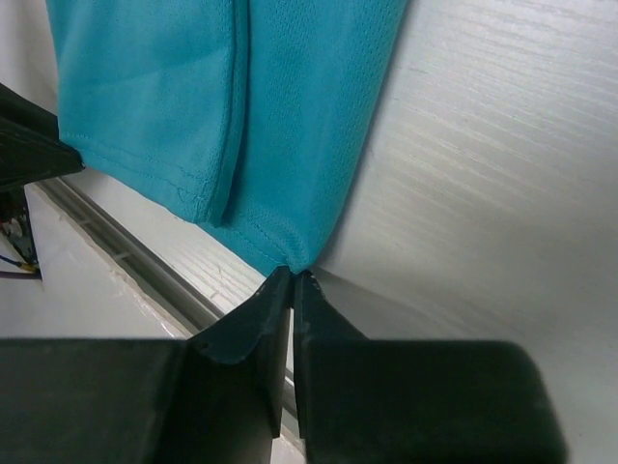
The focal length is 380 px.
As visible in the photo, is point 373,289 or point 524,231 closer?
point 524,231

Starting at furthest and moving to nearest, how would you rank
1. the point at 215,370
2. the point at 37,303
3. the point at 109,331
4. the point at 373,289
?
the point at 37,303, the point at 109,331, the point at 373,289, the point at 215,370

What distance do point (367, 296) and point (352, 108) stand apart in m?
0.07

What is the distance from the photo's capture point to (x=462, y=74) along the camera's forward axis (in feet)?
0.33

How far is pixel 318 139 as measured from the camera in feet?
0.41

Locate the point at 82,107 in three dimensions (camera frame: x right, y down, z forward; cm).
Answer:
(-12.5, -7.1, 20.6)

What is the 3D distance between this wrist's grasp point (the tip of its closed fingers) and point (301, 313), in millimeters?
53

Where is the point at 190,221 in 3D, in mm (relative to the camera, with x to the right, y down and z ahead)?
(-50, -7, 158)

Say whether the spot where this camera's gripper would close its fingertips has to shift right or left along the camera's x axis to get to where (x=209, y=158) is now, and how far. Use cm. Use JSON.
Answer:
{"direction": "left", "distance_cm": 3.3}

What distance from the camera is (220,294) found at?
0.675ft

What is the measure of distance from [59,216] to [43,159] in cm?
8.9

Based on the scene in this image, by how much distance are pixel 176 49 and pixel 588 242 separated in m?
0.15

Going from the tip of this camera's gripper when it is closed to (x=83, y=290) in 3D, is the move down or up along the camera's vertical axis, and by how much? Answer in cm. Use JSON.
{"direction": "down", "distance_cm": 2.8}

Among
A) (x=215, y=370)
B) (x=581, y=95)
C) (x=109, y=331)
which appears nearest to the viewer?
(x=215, y=370)

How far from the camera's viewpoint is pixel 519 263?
0.11m

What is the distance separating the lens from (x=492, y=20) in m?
0.09

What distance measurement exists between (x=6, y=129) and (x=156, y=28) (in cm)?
12.4

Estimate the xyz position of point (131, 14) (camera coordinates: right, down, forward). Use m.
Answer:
(-0.074, -0.094, 0.156)

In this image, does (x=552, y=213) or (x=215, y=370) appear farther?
(x=552, y=213)

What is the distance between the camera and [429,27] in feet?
0.33

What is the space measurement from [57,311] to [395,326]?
375 mm

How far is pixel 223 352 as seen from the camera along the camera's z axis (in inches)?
2.74

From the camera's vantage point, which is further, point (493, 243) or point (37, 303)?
point (37, 303)

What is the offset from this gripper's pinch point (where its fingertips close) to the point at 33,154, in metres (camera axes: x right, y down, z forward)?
(-0.154, -0.065, 0.067)

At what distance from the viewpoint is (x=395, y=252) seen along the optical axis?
130 millimetres

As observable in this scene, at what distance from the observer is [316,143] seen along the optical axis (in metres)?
0.13

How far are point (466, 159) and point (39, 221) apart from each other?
1.177ft
